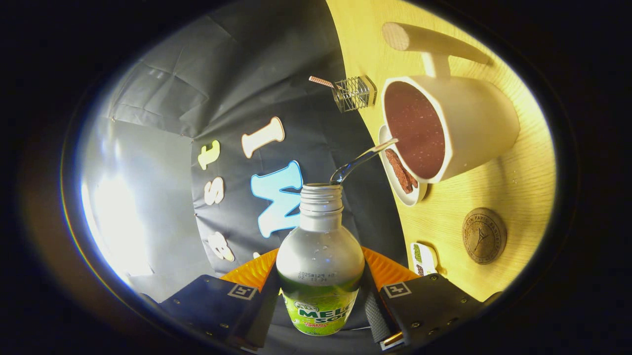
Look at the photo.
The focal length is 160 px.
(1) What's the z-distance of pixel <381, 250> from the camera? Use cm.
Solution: I'd estimate 53.7 centimeters.
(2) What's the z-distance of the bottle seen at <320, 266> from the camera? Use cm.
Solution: I'd estimate 8.5 centimeters.
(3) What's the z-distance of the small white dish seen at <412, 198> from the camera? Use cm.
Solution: I'd estimate 30.3 centimeters.
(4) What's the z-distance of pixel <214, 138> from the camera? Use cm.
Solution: I'd estimate 93.4 centimeters.
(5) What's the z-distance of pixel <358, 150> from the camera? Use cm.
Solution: I'd estimate 61.1 centimeters.
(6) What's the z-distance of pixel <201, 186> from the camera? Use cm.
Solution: I'd estimate 91.8 centimeters.
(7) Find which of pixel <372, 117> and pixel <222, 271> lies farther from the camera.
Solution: The more distant is pixel <222, 271>.
